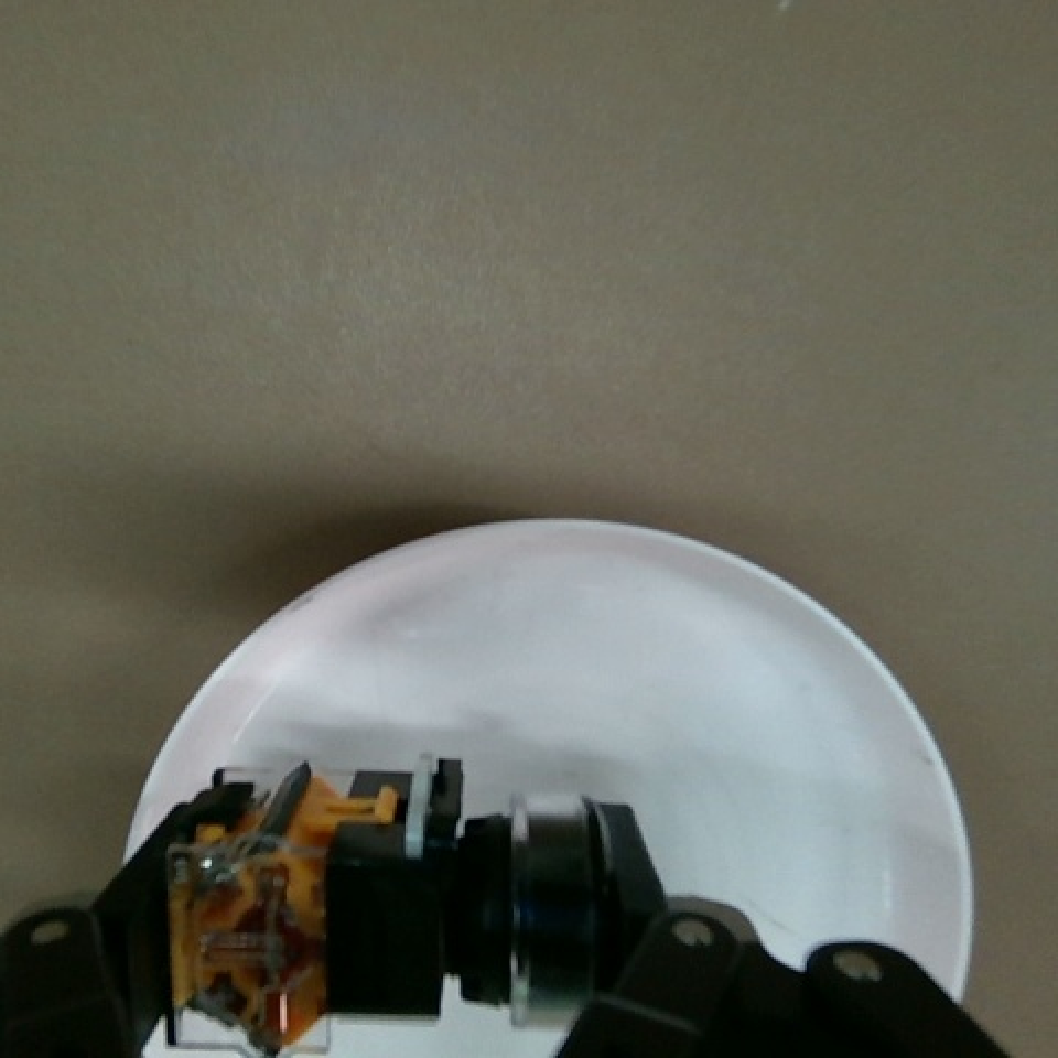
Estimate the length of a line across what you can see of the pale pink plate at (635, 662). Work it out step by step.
Real size ≈ 15.3 cm
Edges: (227, 657), (951, 789)
Size in the image = √((951 - 227)² + (789 - 657)²) = 736 px
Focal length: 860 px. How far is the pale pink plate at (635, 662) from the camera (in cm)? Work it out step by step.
Distance = focal length × real size / size in the image = 860 × 15.3 / 736 = 17.9 cm
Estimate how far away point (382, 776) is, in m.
0.15
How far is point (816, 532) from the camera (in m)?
0.19
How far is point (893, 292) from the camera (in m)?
0.18
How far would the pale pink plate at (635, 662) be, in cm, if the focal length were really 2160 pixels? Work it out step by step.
Distance = focal length × real size / size in the image = 2160 × 15.3 / 736 = 44.9 cm
